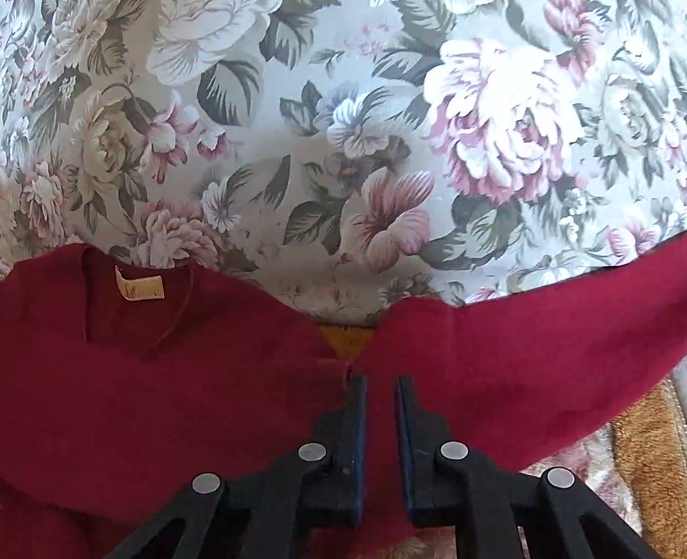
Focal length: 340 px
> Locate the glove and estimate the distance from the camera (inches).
This photo doesn't show any glove.
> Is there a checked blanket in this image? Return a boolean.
False
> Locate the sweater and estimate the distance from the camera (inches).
(93, 376), 7.1 inches
